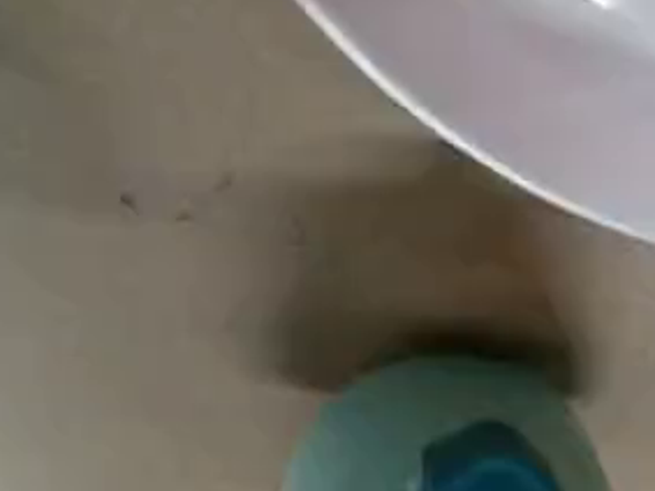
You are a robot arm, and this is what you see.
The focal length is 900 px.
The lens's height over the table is 9.9 cm.
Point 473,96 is 1.7 cm above the table.
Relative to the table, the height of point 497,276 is 0.0 cm.
